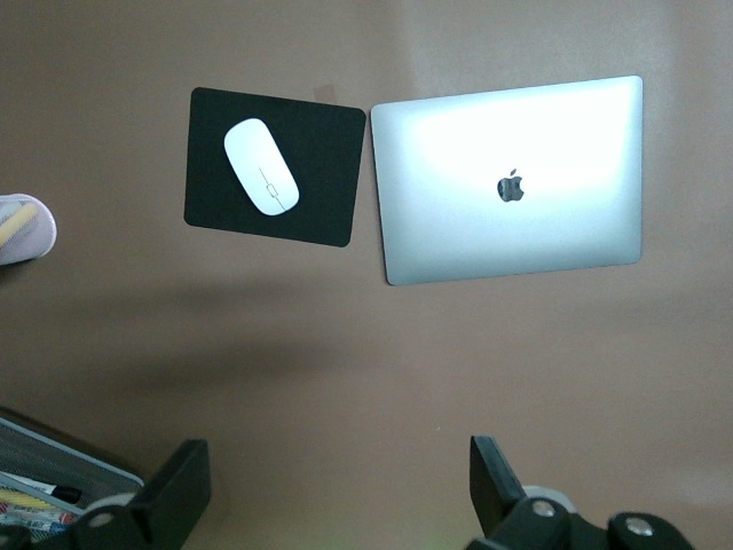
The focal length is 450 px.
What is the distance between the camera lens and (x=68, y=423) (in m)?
0.604

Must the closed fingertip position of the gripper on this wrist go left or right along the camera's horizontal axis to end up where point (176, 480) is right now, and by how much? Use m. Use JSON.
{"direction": "left", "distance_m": 0.044}

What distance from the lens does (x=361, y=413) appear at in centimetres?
58.4

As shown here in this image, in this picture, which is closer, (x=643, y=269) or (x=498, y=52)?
(x=498, y=52)

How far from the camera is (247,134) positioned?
503 millimetres

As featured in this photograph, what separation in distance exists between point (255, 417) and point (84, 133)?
1.348ft

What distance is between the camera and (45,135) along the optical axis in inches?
20.80

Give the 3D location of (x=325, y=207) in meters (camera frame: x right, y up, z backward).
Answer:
(-0.053, 0.086, -0.532)

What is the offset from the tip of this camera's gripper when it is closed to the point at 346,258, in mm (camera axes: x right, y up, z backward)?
(-18, 89, -380)

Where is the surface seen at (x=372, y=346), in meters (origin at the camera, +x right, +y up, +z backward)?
(0.003, -0.085, -0.565)

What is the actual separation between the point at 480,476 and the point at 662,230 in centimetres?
51.3

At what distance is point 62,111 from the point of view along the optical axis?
0.522m

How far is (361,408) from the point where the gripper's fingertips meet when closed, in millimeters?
432

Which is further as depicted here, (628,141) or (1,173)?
(1,173)

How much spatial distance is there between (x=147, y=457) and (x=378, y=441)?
322mm

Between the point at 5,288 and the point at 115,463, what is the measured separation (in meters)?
0.275

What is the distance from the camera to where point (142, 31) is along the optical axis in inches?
19.72

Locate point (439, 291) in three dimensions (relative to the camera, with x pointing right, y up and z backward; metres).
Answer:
(0.085, -0.014, -0.548)

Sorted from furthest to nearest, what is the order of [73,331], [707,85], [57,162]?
1. [73,331]
2. [57,162]
3. [707,85]

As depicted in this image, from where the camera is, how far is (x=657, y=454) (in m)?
0.580

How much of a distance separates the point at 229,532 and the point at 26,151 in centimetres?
56.6

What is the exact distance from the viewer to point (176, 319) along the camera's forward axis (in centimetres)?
56.8

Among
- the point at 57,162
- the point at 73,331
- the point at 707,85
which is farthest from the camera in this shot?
the point at 73,331

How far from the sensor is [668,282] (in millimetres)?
534

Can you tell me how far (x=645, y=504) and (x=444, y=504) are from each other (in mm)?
270

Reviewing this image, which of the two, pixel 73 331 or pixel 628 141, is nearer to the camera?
pixel 628 141

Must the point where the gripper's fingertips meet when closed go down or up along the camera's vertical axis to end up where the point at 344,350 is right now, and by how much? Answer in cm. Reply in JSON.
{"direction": "down", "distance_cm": 2.7}
